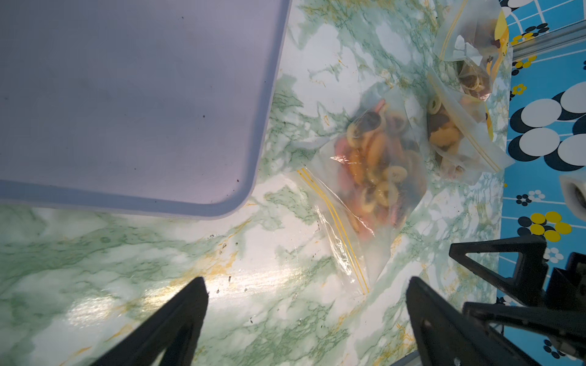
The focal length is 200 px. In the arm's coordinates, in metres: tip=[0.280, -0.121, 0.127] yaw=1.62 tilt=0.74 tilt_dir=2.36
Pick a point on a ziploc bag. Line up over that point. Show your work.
Ziploc bag: pixel (461, 141)
Where the gripper would land: (233, 231)
Error right in the picture ≈ 0.333 m
Error up in the picture ≈ 0.095 m
Picture right, in the arm's axes = (cos(yaw), sin(yaw)) = (cos(1.62), sin(1.62)) = (-0.049, 0.999)
Picture up, in the arm's axes = (-sin(yaw), cos(yaw)) = (-0.999, -0.049)
Move = error right × picture right + error up × picture up = 0.333 × (-0.049, 0.999) + 0.095 × (-0.999, -0.049) = (-0.111, 0.328) m
New position = tip + move = (0.280, -0.121) + (-0.111, 0.328) = (0.169, 0.207) m
Distance to move = √((-0.111)² + 0.328²) = 0.346 m
Lined up before moving (within 0.02 m)? 0.346 ≥ 0.02, so no
